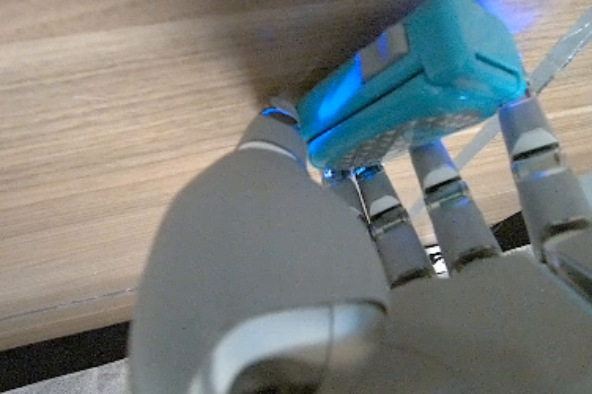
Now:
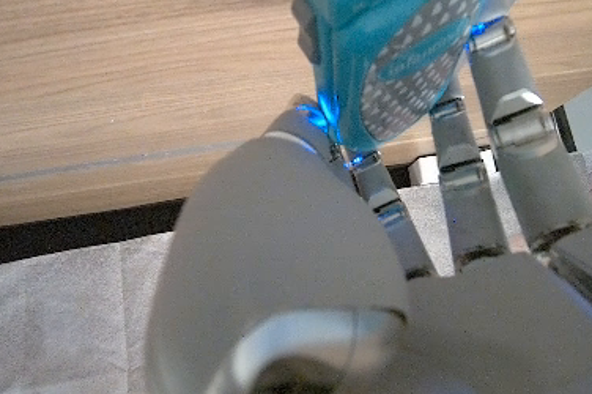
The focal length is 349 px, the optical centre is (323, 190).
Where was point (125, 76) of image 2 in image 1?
[109, 244]
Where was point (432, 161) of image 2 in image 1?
hidden
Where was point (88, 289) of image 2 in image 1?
out of view
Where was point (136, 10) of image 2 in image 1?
[123, 206]
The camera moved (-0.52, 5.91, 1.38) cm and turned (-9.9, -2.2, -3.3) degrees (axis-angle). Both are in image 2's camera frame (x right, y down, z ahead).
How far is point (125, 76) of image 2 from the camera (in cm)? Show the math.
In image 1: (109, 244)
Lens distortion: small, but non-square pixels can throw off triangulation
Depth ~ 25.6 cm
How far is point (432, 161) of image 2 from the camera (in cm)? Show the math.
In image 1: hidden, so can't triangulate
Depth ~ 62.9 cm
